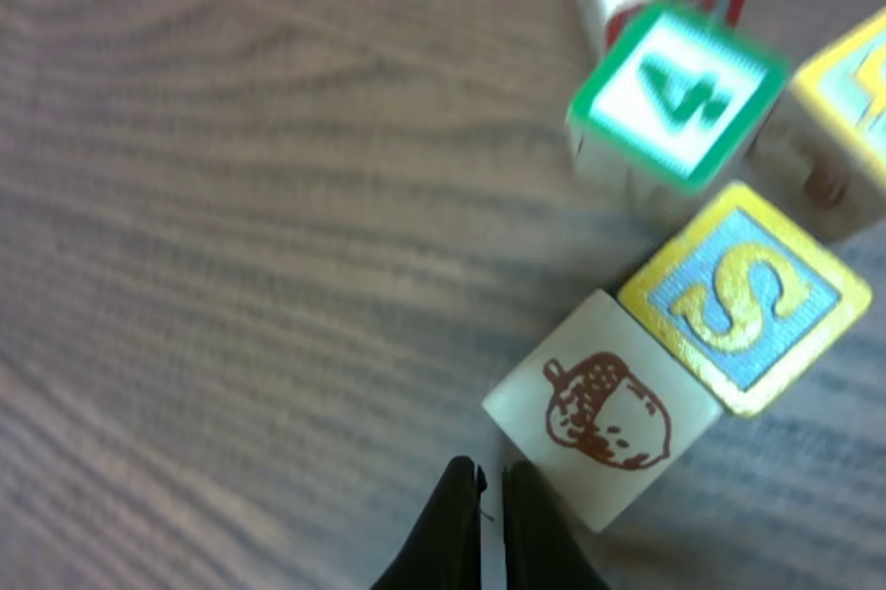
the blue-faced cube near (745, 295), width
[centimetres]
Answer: 3.0 centimetres
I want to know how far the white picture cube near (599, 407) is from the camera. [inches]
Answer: 3.7 inches
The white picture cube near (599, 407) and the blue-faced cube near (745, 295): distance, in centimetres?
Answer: 3.1 centimetres
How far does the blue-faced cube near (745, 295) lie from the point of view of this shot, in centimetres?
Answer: 8.9 centimetres
